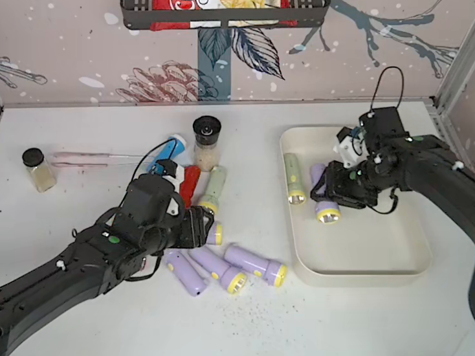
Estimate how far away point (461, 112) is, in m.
1.236
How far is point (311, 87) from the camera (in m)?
1.239
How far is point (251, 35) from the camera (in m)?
1.140
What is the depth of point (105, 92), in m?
1.259
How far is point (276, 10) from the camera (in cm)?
89.6
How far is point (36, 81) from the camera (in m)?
1.220
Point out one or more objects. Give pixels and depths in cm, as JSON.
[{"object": "glass spice grinder black cap", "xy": [207, 129], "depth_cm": 102.4}]
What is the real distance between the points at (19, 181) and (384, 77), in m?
0.805
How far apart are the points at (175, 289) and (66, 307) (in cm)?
40.2
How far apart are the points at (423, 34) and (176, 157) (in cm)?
65.9
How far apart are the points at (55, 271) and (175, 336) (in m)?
0.393
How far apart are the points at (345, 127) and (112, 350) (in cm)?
60.1
